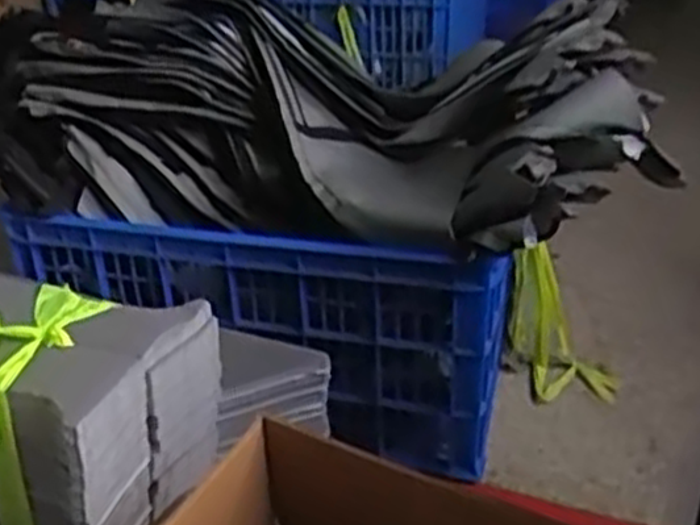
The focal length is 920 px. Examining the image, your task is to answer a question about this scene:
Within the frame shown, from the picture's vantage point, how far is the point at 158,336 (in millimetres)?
959

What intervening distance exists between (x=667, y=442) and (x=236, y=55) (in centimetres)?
96.2

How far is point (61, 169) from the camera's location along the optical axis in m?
1.48

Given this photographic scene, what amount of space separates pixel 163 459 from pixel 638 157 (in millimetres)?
929

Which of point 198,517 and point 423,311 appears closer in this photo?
point 198,517

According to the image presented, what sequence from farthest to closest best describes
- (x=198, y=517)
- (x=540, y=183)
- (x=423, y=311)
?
1. (x=423, y=311)
2. (x=540, y=183)
3. (x=198, y=517)

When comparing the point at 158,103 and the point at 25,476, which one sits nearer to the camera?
the point at 25,476

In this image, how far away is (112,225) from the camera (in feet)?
4.79

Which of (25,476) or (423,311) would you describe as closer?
(25,476)

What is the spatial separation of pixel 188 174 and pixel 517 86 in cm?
54.4

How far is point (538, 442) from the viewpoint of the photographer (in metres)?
1.55

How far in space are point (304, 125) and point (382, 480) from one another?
29.66 inches

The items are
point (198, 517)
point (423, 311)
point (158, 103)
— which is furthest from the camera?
point (158, 103)

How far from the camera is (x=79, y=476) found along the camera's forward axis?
845 millimetres

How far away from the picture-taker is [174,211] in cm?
147.4

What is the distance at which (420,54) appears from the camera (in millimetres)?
2349

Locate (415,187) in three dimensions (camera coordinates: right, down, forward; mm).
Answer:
(95, -110, 1362)

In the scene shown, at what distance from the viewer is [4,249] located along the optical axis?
4.881 feet

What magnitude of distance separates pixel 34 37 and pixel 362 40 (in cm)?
109.9

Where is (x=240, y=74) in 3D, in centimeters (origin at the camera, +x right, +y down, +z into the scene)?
(-18.4, -31.5, 153.0)

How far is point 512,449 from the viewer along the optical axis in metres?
1.54

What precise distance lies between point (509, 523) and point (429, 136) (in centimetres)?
75.3

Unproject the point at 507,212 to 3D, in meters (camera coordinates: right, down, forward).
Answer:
(0.205, -0.066, 1.220)
